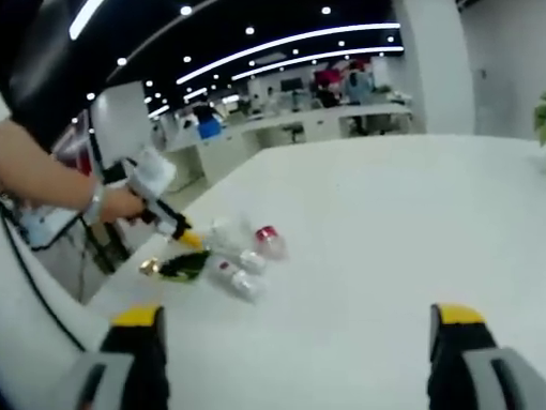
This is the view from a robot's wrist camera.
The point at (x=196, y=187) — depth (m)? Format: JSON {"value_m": 3.523}
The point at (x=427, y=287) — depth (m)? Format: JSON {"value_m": 0.226}
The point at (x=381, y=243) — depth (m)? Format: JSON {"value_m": 0.332}
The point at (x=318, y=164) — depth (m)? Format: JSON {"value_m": 0.774}
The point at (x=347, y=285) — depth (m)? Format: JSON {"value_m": 0.278}
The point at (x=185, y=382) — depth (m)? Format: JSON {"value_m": 0.191}
